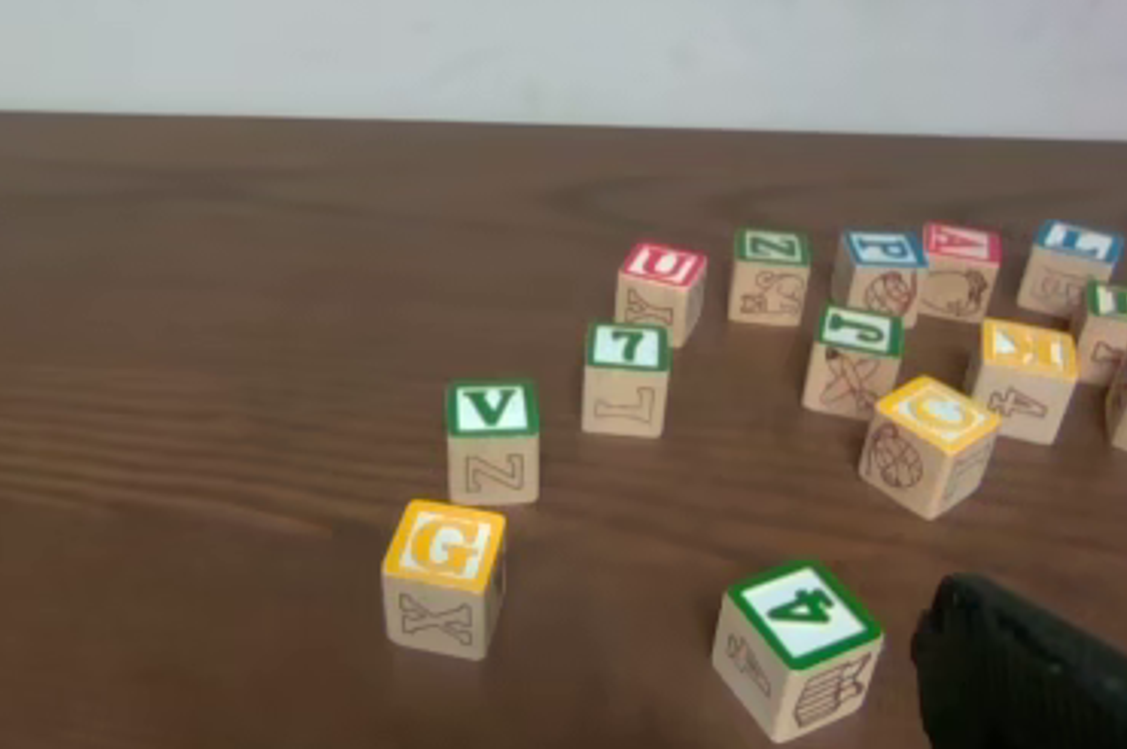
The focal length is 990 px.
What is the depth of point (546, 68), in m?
0.61
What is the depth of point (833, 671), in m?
0.25
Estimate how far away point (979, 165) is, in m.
0.55
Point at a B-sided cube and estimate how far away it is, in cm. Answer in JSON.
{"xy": [799, 640], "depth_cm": 25.3}
